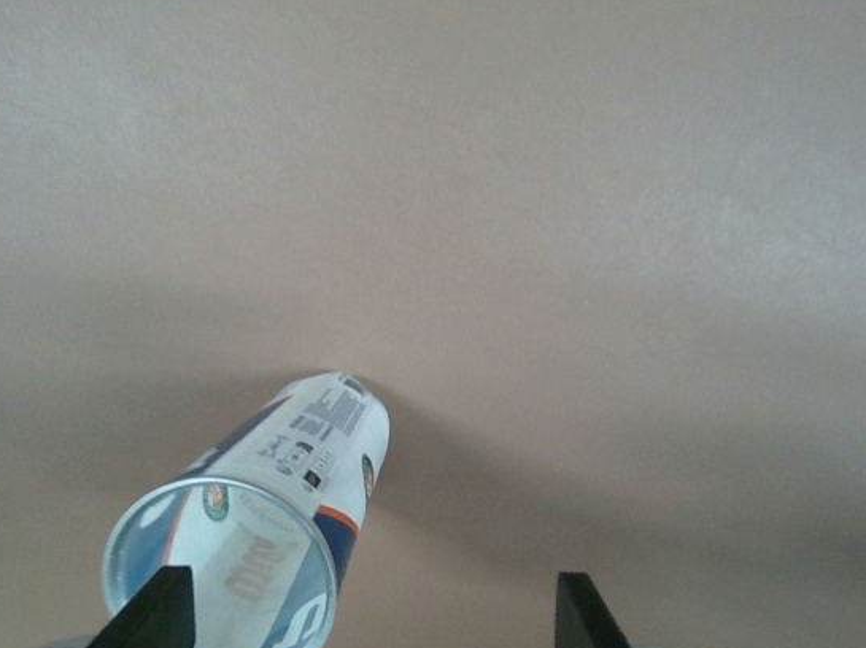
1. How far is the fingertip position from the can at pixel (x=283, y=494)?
Roughly 5.2 centimetres.
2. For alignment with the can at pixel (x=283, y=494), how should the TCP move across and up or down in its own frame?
Left 3.2 centimetres / up 2.0 centimetres.
